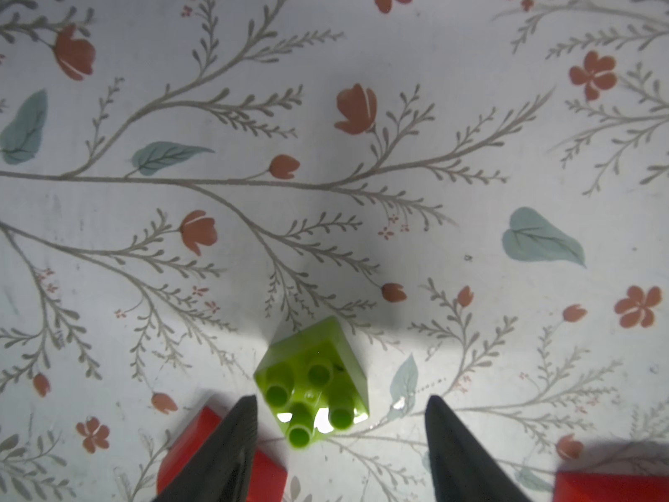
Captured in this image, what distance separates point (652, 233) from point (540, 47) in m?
0.07

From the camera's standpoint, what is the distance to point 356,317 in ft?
0.38

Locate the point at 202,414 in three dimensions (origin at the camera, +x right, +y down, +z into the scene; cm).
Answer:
(-5.7, 6.6, 12.2)

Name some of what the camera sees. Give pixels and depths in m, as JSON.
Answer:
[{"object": "red brick", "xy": [186, 445], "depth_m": 0.116}]

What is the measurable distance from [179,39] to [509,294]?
152 millimetres

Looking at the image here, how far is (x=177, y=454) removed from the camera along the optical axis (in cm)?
11.9

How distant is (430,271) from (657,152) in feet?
0.28

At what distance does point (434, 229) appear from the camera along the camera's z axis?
0.11 meters

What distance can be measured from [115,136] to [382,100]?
10.3 centimetres

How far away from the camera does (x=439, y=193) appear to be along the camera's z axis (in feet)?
0.34

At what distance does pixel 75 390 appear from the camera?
0.13 metres

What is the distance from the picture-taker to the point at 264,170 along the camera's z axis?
108 mm

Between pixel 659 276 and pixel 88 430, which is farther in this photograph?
pixel 88 430

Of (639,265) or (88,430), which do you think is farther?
(88,430)

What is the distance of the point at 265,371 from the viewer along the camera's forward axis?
0.328 feet

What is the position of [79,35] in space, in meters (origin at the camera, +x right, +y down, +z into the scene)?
(-0.094, -0.074, 0.104)

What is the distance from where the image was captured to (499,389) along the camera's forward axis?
11.5cm
